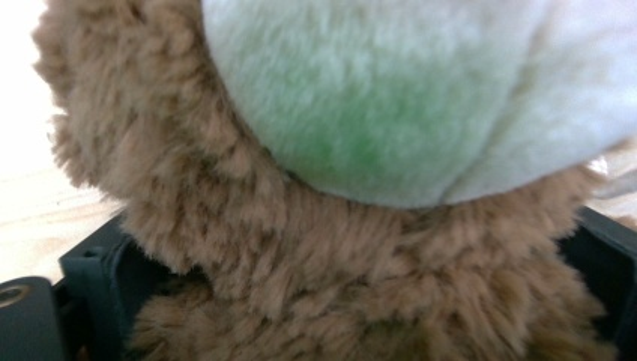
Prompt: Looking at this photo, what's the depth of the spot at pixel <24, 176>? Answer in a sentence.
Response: The spot at pixel <24, 176> has a depth from the camera of 5.4 in.

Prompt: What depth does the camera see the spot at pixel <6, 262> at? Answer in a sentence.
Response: Measured from the camera, the spot at pixel <6, 262> is 5.1 in away.

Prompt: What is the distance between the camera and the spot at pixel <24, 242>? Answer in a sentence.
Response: Relative to the camera, the spot at pixel <24, 242> sits at a depth of 5.2 in.

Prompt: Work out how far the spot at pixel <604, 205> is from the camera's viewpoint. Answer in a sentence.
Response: Relative to the camera, the spot at pixel <604, 205> sits at a depth of 5.7 in.

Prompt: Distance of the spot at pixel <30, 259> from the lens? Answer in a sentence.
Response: The distance between the lens and the spot at pixel <30, 259> is 5.1 in.

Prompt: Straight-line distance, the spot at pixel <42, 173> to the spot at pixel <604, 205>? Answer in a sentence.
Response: From the spot at pixel <42, 173> to the spot at pixel <604, 205> it is 9.6 in.

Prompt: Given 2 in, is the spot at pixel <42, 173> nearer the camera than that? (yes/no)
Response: No.

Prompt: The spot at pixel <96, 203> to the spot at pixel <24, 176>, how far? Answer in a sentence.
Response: The segment joining the spot at pixel <96, 203> and the spot at pixel <24, 176> has a length of 1.3 in.

